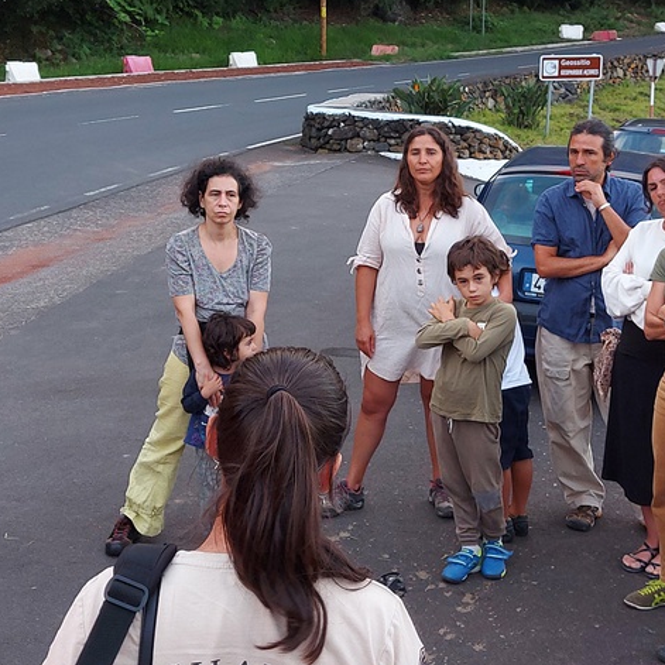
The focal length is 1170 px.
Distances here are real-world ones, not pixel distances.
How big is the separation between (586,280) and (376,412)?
125 centimetres

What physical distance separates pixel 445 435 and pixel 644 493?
3.12 ft

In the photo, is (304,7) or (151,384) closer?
(151,384)

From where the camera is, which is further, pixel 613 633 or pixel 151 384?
pixel 151 384

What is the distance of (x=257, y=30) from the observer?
4887 centimetres

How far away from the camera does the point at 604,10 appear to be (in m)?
68.6

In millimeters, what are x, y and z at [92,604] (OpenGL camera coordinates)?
(-393, -446, -1895)

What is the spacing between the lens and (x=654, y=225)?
17.2ft

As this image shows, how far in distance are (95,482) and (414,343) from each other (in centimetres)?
198

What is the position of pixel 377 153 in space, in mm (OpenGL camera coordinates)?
(778, 3088, -20305)

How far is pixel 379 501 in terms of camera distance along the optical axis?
6271 mm

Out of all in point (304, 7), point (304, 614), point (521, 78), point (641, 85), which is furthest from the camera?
point (304, 7)

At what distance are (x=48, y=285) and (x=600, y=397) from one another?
668 cm

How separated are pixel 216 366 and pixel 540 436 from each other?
2918mm

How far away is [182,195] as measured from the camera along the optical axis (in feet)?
18.1

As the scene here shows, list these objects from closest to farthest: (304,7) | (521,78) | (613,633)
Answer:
(613,633) < (521,78) < (304,7)

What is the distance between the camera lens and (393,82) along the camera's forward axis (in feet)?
113

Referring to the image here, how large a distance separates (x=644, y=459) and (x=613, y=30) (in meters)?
62.1

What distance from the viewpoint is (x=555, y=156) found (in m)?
9.61

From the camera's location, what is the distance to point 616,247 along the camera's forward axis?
573cm

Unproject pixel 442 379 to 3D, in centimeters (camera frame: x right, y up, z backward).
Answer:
(50, -21, -535)

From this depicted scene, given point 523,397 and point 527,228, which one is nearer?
point 523,397

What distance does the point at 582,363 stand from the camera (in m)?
5.80
